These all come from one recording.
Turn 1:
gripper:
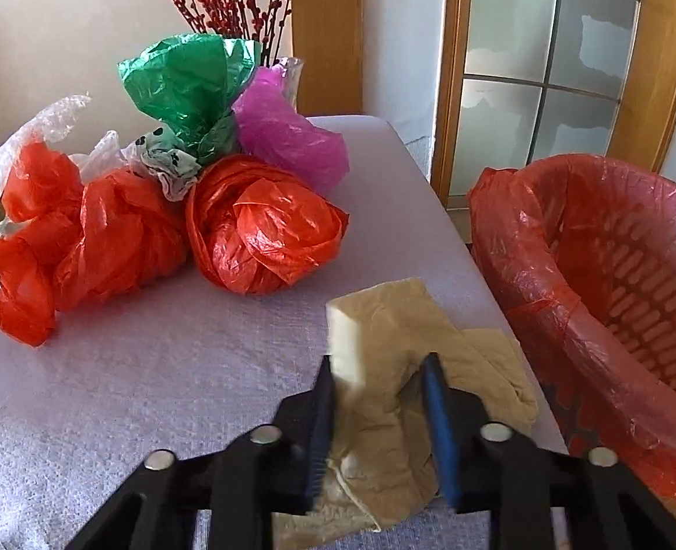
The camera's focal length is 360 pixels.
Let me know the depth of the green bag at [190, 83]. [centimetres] Close to 13.8 centimeters.
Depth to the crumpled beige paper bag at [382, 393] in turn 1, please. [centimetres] Depth: 9.5 centimeters.
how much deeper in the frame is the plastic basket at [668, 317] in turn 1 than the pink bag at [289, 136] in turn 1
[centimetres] Approximately 7.7 centimeters.
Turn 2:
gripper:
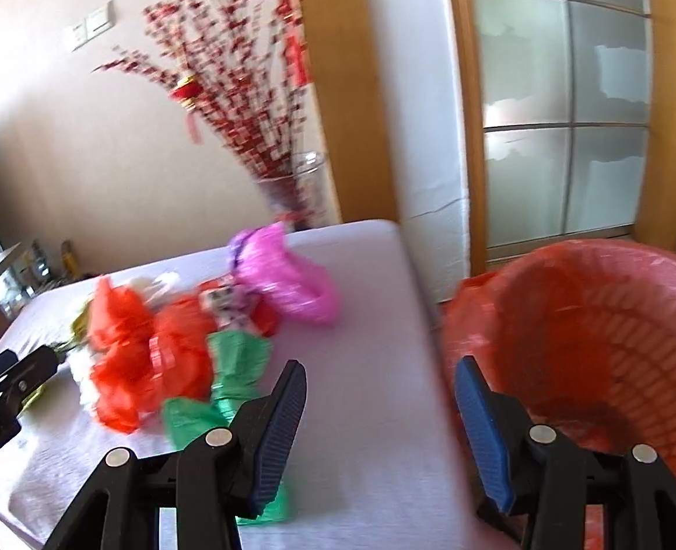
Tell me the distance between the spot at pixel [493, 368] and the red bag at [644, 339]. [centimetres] Straight line: 24.2 centimeters.
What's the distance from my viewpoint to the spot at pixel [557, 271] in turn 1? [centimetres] I'd say 14.7 centimeters.
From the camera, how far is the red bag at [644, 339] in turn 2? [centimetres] Close to 28.0 centimeters.
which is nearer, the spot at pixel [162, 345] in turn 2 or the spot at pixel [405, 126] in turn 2 The spot at pixel [162, 345] in turn 2, by the look of it.
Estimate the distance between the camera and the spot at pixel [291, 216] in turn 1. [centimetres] That's 13.1 centimeters.
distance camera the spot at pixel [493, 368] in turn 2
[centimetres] Somewhere near 20.8 centimeters.
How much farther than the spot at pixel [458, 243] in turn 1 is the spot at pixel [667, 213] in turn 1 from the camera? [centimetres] My estimate is 4.6 centimeters.
